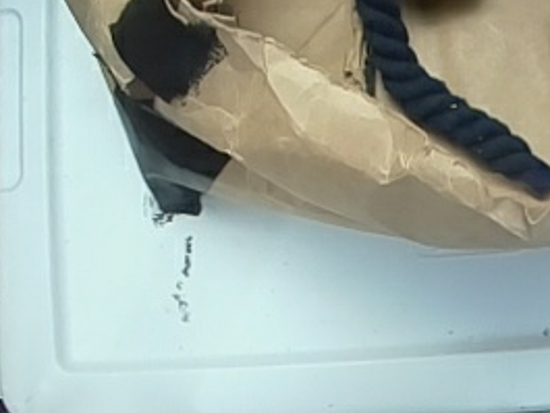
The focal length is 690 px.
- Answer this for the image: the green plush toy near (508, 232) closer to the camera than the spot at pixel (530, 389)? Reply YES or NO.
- This image doesn't seem to have a green plush toy in it.
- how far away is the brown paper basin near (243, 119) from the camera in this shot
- 0.19 meters
